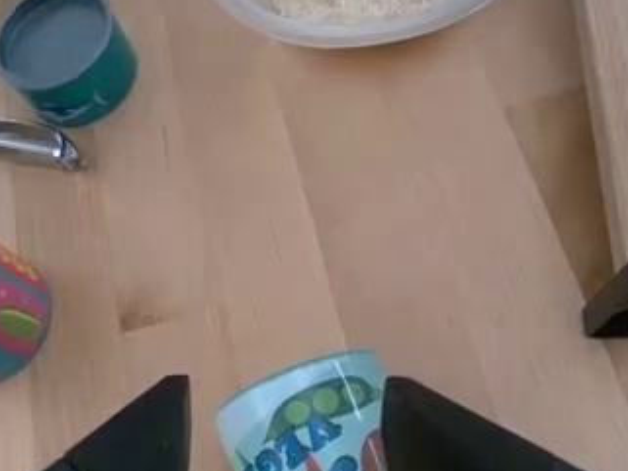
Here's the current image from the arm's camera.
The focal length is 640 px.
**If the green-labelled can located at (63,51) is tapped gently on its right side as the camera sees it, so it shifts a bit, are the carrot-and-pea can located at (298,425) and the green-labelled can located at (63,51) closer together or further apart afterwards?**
Further apart.

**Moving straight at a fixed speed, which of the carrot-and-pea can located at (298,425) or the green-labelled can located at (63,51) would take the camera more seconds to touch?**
The green-labelled can.

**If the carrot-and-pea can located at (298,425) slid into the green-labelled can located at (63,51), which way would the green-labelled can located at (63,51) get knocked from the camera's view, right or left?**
Left.

